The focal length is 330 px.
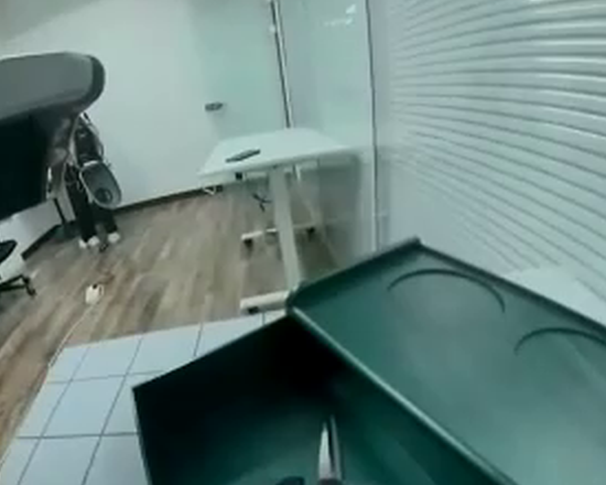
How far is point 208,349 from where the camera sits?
30.5 centimetres

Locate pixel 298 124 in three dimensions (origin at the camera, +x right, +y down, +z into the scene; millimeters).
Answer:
(-43, -1103, 3106)

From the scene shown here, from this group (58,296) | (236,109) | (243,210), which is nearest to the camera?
(58,296)

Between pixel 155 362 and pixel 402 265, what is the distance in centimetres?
24.7

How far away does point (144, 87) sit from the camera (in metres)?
3.75

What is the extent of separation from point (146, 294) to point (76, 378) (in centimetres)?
208.0

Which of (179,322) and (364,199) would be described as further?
(179,322)

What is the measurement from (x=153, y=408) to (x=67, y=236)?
14.349ft

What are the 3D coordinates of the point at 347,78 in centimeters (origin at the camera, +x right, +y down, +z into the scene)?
(16.9, -65.8, 129.6)

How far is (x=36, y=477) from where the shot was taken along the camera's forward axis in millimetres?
176

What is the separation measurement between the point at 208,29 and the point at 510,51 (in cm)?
412.3

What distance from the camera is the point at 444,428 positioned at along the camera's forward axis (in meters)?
0.13

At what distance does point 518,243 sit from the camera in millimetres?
484

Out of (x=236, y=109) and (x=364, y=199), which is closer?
(x=364, y=199)

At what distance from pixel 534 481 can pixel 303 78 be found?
2.59 m

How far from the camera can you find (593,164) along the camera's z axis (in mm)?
327

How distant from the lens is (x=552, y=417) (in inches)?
4.95

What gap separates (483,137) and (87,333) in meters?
2.21

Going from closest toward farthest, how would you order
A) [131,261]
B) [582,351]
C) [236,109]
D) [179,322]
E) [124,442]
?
[582,351]
[124,442]
[179,322]
[131,261]
[236,109]

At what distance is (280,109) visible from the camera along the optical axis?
13.510 feet

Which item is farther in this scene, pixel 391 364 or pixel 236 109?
pixel 236 109

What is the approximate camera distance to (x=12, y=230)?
323.1 centimetres

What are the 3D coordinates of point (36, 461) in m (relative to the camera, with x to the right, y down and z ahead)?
(-0.222, 0.165, 0.189)
